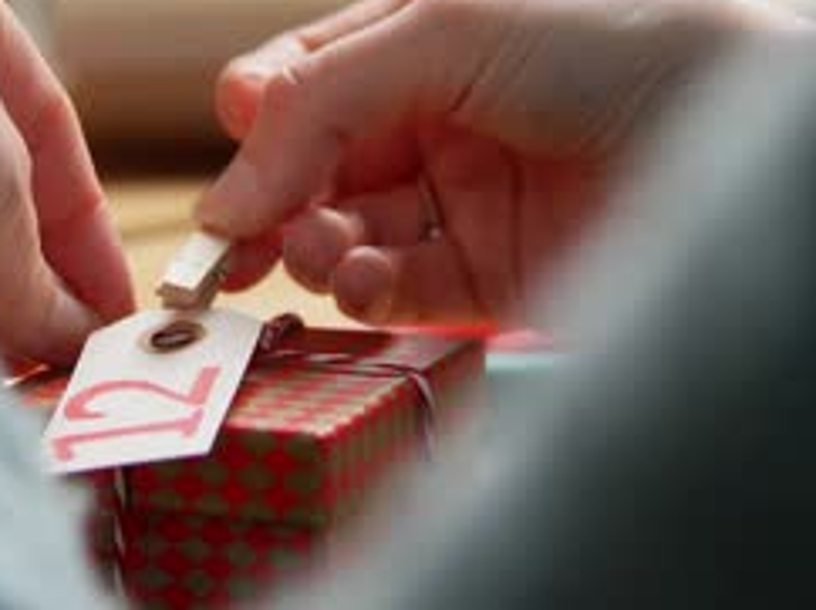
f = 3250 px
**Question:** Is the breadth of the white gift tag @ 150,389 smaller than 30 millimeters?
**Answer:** no

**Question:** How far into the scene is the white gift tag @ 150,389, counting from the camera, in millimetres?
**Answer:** 846 millimeters.

